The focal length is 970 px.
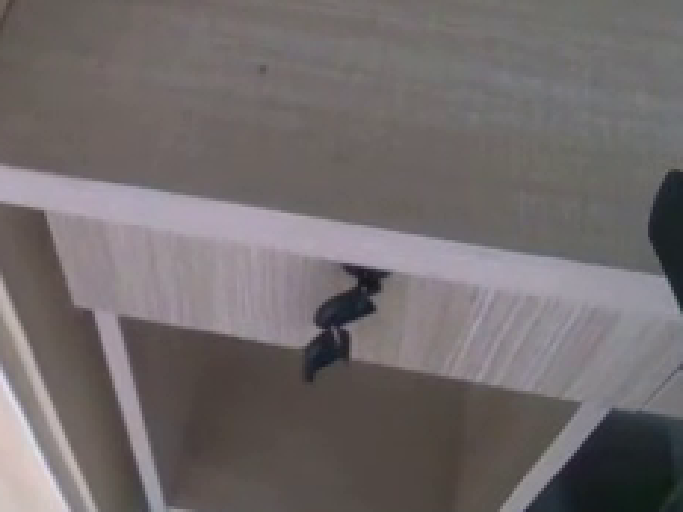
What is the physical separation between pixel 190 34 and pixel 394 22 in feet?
0.29

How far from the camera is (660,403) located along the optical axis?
496 millimetres

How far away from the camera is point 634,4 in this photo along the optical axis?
1.463ft

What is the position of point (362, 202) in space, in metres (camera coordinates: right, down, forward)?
(0.007, -0.020, 0.375)

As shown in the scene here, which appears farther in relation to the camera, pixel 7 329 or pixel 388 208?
pixel 7 329

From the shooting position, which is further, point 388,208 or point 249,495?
point 249,495

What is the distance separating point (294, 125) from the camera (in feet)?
1.28

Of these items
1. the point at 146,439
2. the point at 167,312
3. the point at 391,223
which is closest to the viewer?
the point at 391,223

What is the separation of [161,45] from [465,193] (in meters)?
0.14

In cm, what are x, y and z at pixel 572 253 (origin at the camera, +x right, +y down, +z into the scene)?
(8.3, -0.1, 37.4)

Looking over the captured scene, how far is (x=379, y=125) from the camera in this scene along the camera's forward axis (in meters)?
0.40

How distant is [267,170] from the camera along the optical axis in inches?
14.88

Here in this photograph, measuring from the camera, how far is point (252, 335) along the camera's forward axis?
48.6 cm

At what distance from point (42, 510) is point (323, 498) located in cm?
27.5

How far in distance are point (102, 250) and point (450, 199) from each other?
162 millimetres

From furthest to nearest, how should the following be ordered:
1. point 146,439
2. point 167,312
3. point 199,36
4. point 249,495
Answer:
point 249,495
point 146,439
point 167,312
point 199,36

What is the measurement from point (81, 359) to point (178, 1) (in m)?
0.29

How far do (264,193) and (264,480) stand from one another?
582 millimetres

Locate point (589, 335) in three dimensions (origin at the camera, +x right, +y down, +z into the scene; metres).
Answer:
(0.106, 0.035, 0.443)

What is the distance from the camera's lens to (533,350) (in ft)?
1.52

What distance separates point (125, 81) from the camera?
1.290 feet

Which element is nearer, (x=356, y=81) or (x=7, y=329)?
(x=356, y=81)

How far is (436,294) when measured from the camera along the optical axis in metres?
0.43
